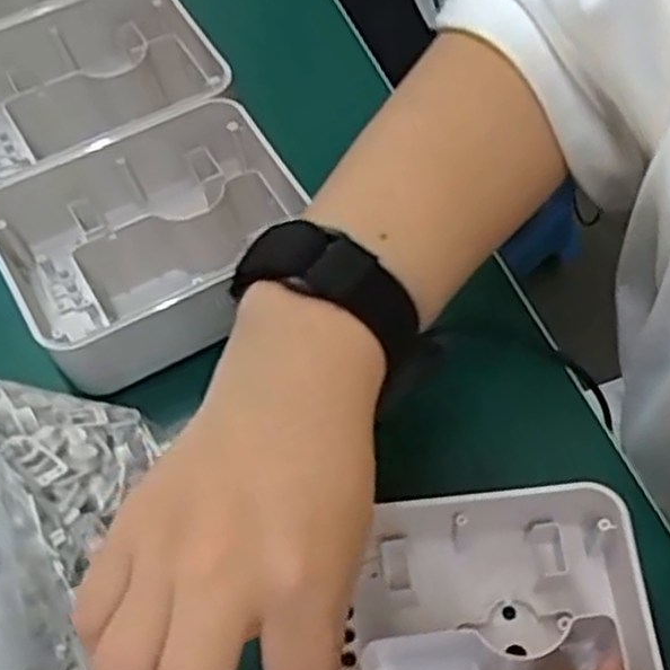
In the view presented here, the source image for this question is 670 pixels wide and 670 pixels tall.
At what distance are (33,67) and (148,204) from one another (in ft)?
0.333

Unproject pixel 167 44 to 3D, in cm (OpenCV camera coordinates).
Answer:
(-7.7, -13.6, 44.7)

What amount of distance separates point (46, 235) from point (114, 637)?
0.818 feet

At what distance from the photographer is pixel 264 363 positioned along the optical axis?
0.899 ft

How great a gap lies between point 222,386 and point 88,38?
27.6 cm

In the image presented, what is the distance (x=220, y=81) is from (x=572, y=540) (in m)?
0.275

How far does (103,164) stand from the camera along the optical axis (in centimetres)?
41.9

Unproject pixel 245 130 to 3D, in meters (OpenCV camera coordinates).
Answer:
(-0.039, -0.093, 0.425)

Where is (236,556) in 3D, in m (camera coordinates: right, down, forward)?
(-0.027, 0.062, 0.229)

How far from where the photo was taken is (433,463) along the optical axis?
356mm

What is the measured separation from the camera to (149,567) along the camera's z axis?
235mm

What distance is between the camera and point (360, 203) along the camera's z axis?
0.318 m

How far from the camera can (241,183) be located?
0.401 meters

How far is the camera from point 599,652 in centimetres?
29.0

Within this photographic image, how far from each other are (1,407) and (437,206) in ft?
0.576

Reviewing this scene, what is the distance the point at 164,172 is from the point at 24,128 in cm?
6.7

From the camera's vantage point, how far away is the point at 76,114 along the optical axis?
1.473ft

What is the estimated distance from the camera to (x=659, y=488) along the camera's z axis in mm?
319
